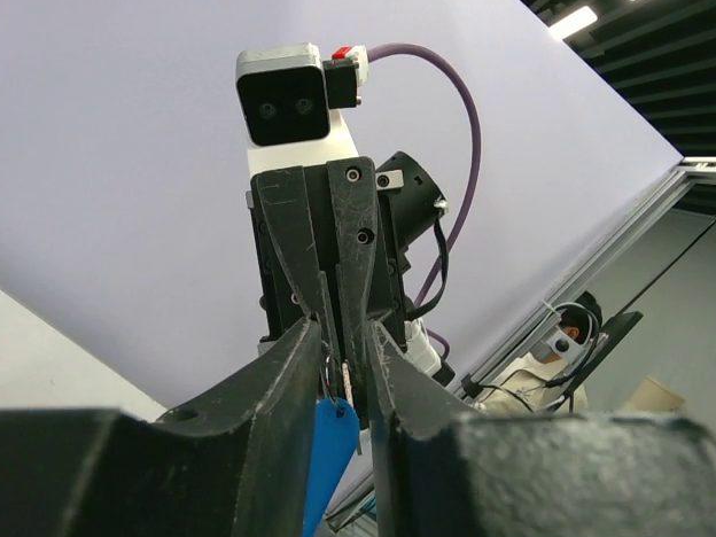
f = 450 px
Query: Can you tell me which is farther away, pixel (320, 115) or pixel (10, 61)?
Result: pixel (10, 61)
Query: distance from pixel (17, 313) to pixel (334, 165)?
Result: 78.6cm
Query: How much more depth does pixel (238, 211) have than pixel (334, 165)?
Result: 57.4cm
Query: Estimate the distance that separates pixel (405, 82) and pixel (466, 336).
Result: 45.6cm
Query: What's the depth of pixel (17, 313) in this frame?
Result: 74.7cm
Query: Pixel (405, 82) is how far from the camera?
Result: 74.0cm
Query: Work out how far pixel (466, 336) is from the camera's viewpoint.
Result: 83.0cm
